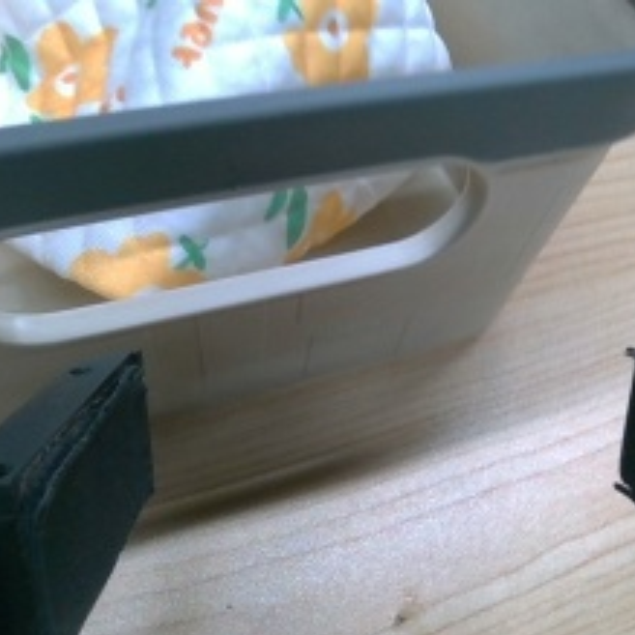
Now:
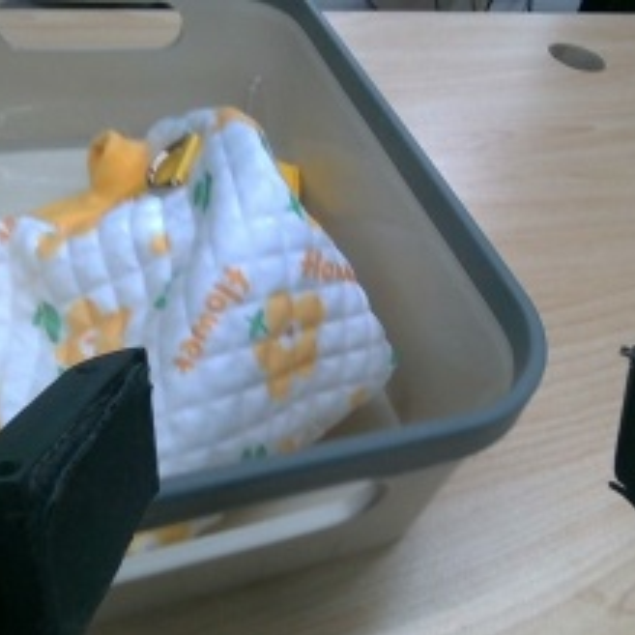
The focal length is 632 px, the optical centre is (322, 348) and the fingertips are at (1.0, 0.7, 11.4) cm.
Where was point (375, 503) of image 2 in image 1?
[464, 230]
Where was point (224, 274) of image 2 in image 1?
out of view
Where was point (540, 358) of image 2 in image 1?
out of view
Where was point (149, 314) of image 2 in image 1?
[140, 21]
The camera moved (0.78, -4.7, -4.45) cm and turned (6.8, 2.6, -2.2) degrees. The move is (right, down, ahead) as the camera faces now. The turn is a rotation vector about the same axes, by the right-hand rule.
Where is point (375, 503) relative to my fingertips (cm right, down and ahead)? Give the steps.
In image 1: (464, 230)
Lens distortion: small
Without the rotation = (464, 230) rotated by (-6.8, -2.6, 2.2) degrees = (435, 312)
Disparity in y = 312 − 503 = -191 px
Pixels from centre = 312 − 348 = -36 px
Depth = (focal length × move down − pixels from centre × move ahead) / disparity = (632 × (-4.7) − (-36) × (-4.45)) / (-191) = (-2970.4 − 160.2) / (-191) = -3130.6 / (-191) = 16.4 cm
Right of the camera = (x − centre x) × depth / focal length = (375 − 322) × 16.4 / 632 = 1.4 cm
Down from the camera = (y − centre y) × depth / focal length = (503 − 348) × 16.4 / 632 = 4.0 cm
From the fingertips = (right, down, depth) − fingertips = (1.4, 4.0, 16.4) − (1.0, 0.7, 11.4) = (0.4, 3.3, 5.0) cm
Between the fingers? no
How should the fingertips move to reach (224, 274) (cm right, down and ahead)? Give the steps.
In image 1: out of view, so can't triangulate
Depth ≈ 17.4 cm
Right of the camera = (x − centre x) × depth / focal length = (224 − 322) × 17.4 / 632 = -2.7 cm
Down from the camera = (y − centre y) × depth / focal length = (274 − 348) × 17.4 / 632 = -2.0 cm
From the fingertips = (right, down, depth) − fingertips = (-2.7, -2.0, 17.4) − (1.0, 0.7, 11.4) = (-3.7, -2.7, 6.0) cm
Between the fingers? no
